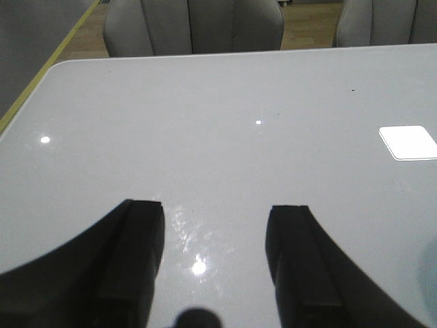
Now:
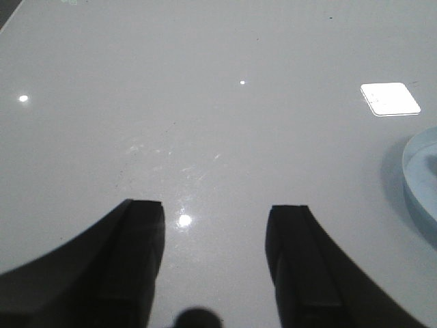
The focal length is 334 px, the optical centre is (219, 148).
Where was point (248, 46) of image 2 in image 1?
[269, 122]
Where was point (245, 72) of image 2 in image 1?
[266, 152]
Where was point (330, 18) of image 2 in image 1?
[352, 90]
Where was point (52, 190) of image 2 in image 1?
hidden
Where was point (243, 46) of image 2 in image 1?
[263, 122]
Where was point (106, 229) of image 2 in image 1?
on the gripper
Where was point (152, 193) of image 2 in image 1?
[168, 301]
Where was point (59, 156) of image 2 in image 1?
hidden
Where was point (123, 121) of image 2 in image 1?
hidden
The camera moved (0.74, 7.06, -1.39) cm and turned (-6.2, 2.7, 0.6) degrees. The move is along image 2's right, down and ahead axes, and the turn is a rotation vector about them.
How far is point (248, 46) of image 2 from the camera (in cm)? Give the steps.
Same point in image 1: (269, 122)
Lens distortion: small
Corrected for the turn = (269, 122) rotated by (6.2, -2.7, -0.6) degrees = (253, 85)
Shift in y = 85 - 46 = 39 px
Pixels from centre = 85 - 148 = -63 px
Depth = (focal length · move down - pixels from centre · move ahead) / shift = (334 · 7.06 - (-63) · (-1.39)) / 39 = (2358.04 - 87.57) / 39 = 2270.47 / 39 = 58.2 cm
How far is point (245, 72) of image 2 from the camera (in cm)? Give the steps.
Same point in image 1: (266, 152)
Lens distortion: small
Corrected for the turn = (266, 152) rotated by (6.2, -2.7, -0.6) degrees = (250, 115)
Shift in y = 115 - 72 = 43 px
Pixels from centre = 115 - 148 = -33 px
Depth = (focal length · move down - pixels from centre · move ahead) / shift = (334 · 7.06 - (-33) · (-1.39)) / 43 = (2358.04 - 45.87) / 43 = 2312.17 / 43 = 53.8 cm
